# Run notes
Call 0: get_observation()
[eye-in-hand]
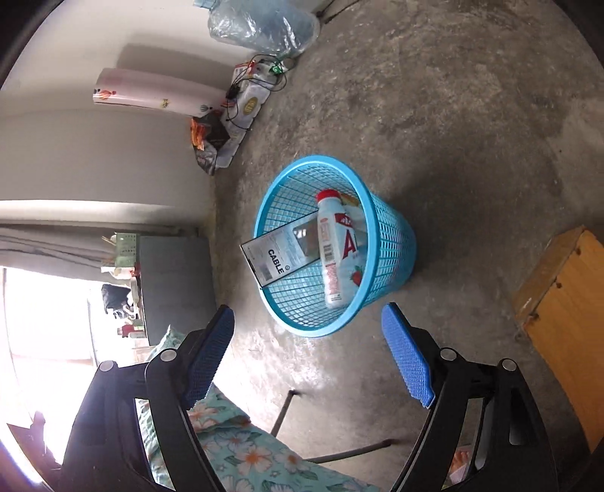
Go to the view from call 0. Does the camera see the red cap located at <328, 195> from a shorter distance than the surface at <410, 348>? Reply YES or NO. NO.
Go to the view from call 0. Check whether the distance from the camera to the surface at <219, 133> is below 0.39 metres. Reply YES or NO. NO.
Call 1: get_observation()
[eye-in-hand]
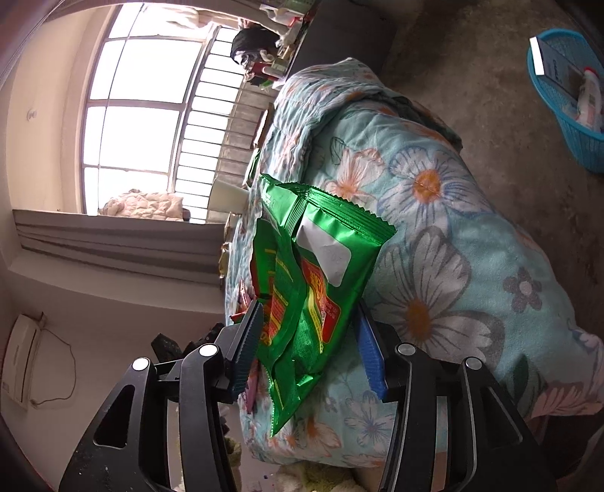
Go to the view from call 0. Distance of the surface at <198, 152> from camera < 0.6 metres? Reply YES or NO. NO.
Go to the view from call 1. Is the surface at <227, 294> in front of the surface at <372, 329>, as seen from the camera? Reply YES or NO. NO.
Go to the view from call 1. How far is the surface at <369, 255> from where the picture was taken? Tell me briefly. 0.088 metres or so.
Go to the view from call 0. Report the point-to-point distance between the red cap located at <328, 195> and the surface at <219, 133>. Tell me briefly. About 0.731 metres apart.
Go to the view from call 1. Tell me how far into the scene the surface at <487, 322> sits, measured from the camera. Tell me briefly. Its depth is about 0.063 metres.
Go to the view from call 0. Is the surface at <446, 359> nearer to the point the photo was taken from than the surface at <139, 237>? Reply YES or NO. YES.
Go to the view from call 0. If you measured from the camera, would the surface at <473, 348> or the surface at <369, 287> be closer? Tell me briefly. The closer one is the surface at <369, 287>.
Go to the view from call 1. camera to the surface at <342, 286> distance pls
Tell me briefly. Roughly 0.097 metres.
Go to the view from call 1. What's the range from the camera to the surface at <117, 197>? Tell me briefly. Approximately 1.692 metres.
